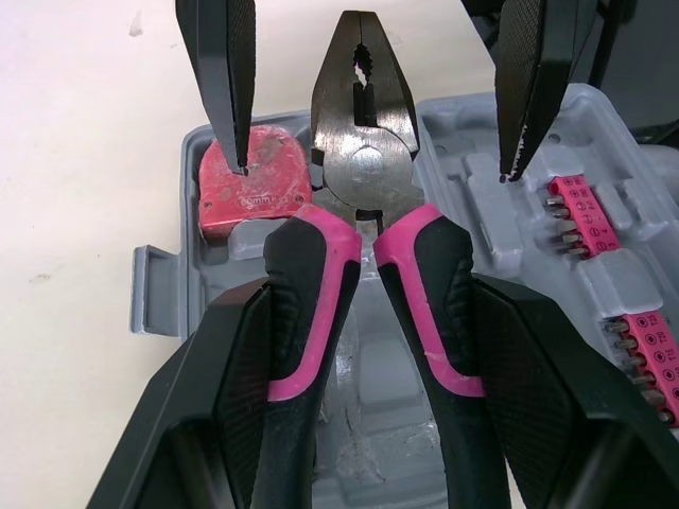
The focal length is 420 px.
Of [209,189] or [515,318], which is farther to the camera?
[209,189]

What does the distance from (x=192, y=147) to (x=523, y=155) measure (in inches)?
7.62

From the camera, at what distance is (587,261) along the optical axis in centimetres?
20.1

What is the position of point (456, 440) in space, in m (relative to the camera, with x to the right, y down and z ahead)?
(0.025, 0.038, 0.084)

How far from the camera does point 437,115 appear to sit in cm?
23.8

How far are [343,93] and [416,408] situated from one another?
0.136 meters

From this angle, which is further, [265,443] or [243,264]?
[243,264]

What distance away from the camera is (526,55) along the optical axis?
0.099 m

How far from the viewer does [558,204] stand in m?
0.218

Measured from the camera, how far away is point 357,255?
95mm

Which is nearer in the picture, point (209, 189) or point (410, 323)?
point (410, 323)

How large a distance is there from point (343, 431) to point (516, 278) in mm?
108

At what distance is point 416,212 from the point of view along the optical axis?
0.095 m

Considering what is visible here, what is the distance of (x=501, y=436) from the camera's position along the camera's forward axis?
7.8cm

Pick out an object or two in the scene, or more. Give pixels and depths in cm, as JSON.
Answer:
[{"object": "pliers", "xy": [366, 159], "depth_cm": 10.4}]

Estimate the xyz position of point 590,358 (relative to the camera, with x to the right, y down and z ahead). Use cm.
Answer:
(3.8, 1.6, 6.2)

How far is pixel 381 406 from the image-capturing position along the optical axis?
0.184 metres

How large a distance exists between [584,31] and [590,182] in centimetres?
15.7
